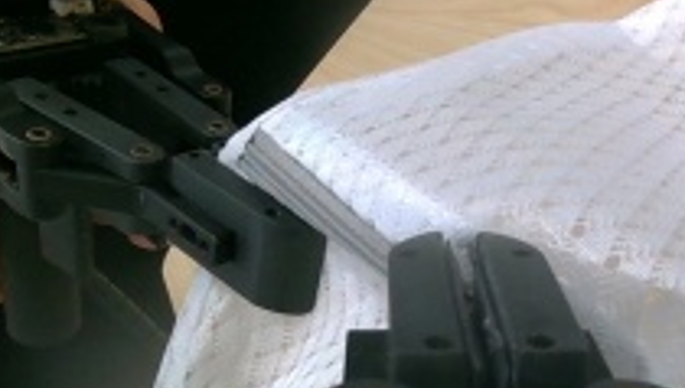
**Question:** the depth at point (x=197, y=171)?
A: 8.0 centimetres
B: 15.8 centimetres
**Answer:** B

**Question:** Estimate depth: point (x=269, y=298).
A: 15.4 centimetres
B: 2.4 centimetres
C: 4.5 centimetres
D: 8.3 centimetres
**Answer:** A

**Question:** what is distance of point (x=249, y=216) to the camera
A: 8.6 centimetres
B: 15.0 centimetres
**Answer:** B

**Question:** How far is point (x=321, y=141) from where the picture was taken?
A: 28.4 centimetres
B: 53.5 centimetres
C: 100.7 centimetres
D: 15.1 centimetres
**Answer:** D

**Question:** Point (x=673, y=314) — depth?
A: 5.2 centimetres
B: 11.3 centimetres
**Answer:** B

